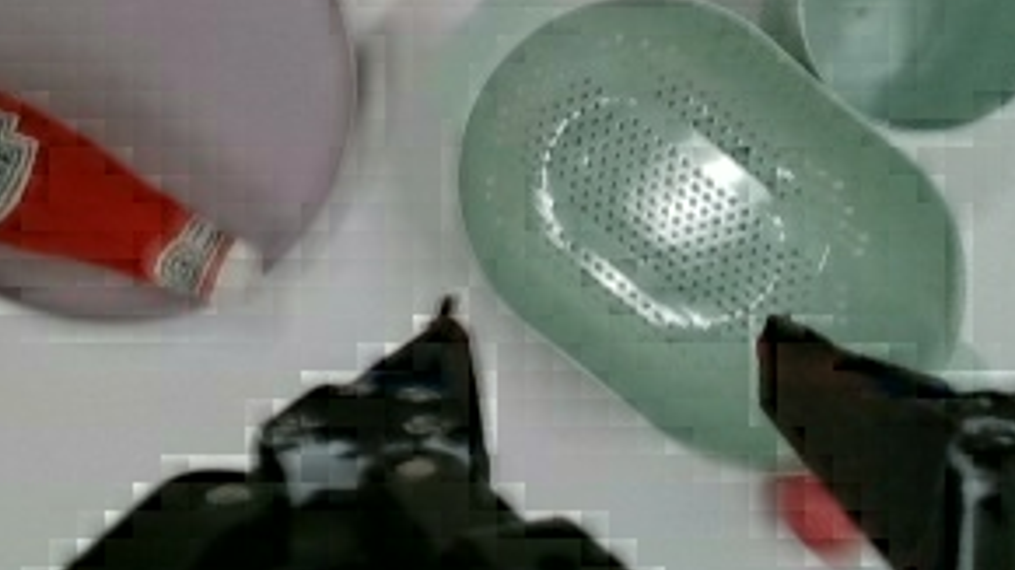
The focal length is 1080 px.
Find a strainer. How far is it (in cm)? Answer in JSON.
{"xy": [708, 211], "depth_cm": 52.9}
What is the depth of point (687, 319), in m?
0.530
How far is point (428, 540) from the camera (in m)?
0.093
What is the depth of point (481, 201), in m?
0.525
